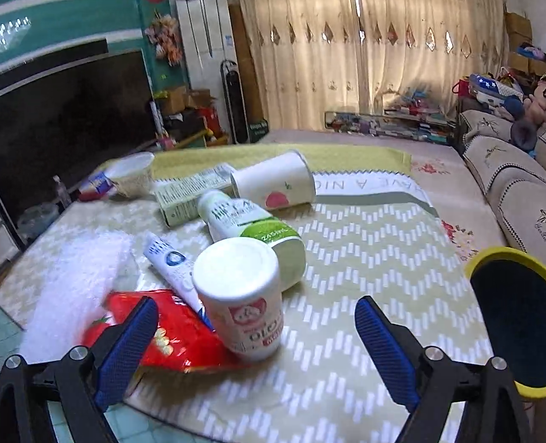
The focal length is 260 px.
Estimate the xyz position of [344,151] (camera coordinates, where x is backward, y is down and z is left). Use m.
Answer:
(-0.409, -0.116, -0.119)

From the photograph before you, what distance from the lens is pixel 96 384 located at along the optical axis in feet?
0.174

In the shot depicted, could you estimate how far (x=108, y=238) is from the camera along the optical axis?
7.50 inches

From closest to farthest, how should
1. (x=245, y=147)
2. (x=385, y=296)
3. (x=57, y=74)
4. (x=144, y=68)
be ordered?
1. (x=385, y=296)
2. (x=245, y=147)
3. (x=57, y=74)
4. (x=144, y=68)

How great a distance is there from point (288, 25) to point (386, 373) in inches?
117.68

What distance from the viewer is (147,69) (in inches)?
75.03

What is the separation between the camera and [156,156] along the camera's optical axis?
19.07 inches

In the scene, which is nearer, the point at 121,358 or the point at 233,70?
the point at 121,358

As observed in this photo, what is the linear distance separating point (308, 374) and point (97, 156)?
6.394 feet

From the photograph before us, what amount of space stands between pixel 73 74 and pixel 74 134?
1.424 feet

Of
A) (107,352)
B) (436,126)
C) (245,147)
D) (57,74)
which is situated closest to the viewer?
(107,352)

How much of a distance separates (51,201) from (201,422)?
1.708 meters

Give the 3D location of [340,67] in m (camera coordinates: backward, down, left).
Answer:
(-2.358, -1.634, -0.738)

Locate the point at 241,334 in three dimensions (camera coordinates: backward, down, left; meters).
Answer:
(-0.138, 0.064, 0.017)

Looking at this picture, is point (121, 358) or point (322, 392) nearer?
point (121, 358)

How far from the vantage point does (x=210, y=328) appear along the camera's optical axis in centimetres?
18.5

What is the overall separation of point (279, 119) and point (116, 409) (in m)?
3.018

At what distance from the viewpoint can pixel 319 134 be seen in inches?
92.32

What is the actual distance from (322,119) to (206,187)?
2.696m

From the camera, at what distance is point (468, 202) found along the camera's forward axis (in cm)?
118.7

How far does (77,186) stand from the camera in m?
1.389

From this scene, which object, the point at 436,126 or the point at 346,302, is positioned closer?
the point at 346,302

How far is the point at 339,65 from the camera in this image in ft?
7.682
